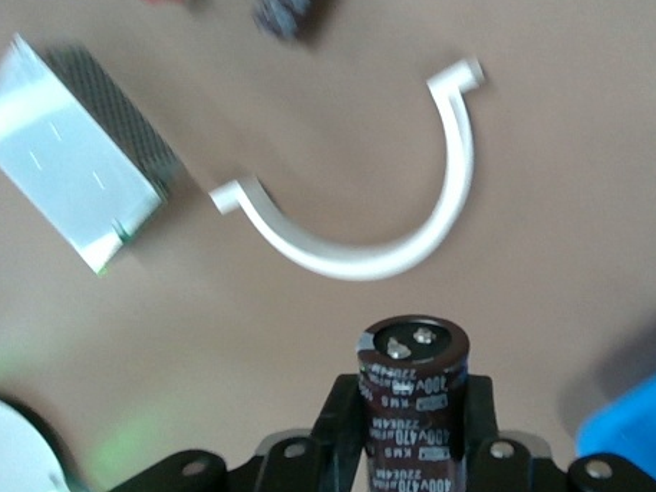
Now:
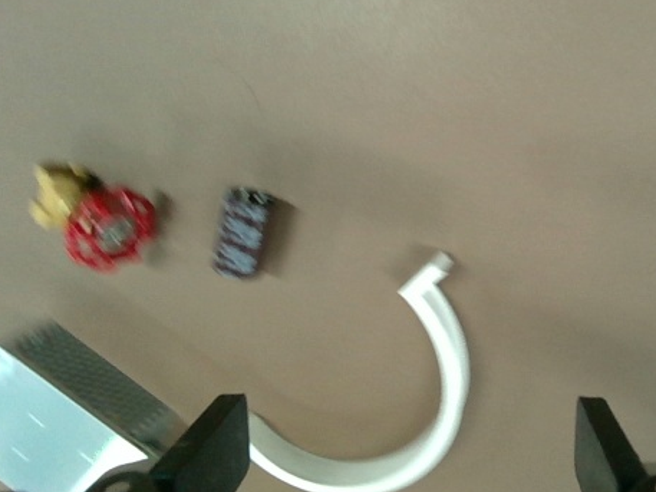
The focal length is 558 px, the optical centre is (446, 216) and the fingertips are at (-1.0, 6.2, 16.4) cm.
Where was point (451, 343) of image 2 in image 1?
[462, 150]
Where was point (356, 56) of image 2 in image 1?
out of view
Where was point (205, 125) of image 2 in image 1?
out of view
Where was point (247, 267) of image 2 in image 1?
[288, 26]
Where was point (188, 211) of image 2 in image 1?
out of view
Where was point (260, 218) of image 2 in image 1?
out of view
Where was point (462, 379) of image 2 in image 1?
[464, 187]
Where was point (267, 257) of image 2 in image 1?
[307, 28]
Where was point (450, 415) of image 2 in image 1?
[443, 217]
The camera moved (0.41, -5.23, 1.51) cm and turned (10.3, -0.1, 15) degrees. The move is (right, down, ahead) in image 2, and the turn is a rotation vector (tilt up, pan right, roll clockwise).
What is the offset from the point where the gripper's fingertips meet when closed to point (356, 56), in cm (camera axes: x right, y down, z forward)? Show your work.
Match in image 1: out of view, so can't triangulate
Depth by eye ≈ 29.8 cm
Right of the camera = (x − centre x) × depth / focal length = (356 − 446) × 29.8 / 558 = -4.8 cm
Down from the camera = (y − centre y) × depth / focal length = (56 − 216) × 29.8 / 558 = -8.5 cm
Offset = (right, down, depth) − fingertips = (-4.8, -8.5, 29.8) − (-1.0, 6.2, 16.4) = (-3.8, -14.7, 13.4) cm
Is that point where the fingertips would close? no
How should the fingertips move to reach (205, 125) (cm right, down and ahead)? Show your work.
Match in image 1: out of view, so can't triangulate
Depth by eye ≈ 32.4 cm
Right of the camera ≈ -14.1 cm
Down from the camera ≈ -5.4 cm
Offset = (right, down, depth) − fingertips = (-14.1, -5.4, 32.4) − (-1.0, 6.2, 16.4) = (-13.1, -11.6, 16.0) cm
Is that point where the fingertips would close? no
